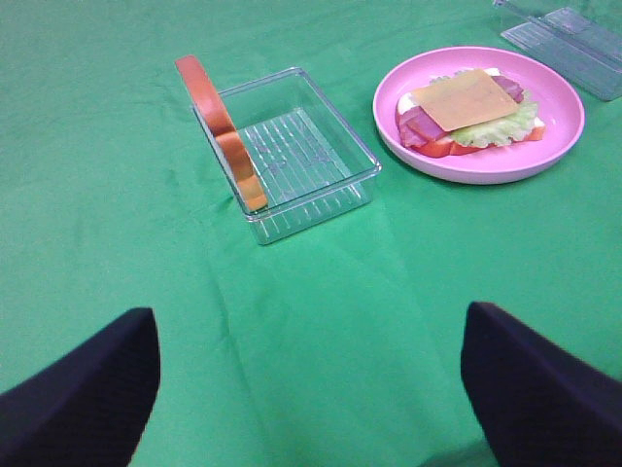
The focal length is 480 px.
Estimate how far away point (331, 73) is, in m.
0.617
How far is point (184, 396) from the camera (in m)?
0.362
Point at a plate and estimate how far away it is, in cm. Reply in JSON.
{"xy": [512, 162], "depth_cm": 48.4}
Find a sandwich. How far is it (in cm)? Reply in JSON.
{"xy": [473, 111], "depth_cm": 49.0}
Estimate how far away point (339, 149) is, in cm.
51.0
